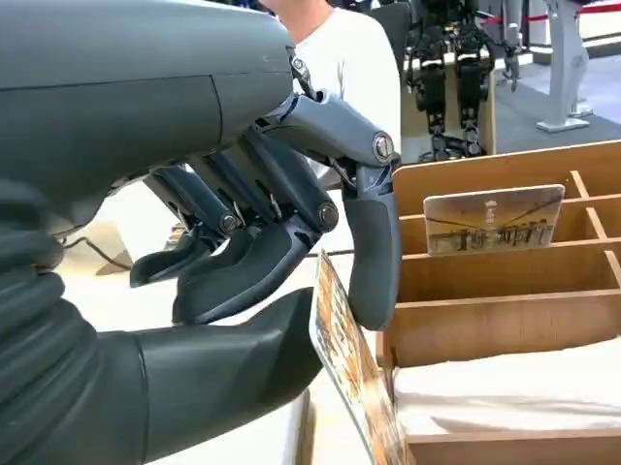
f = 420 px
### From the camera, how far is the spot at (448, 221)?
About 18.0 cm

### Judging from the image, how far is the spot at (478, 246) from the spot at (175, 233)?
About 48.6 cm

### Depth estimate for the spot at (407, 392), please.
About 16.8 cm

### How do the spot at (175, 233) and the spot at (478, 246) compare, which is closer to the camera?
The spot at (478, 246)

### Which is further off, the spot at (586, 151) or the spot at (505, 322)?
The spot at (586, 151)

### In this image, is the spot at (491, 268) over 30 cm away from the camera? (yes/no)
No

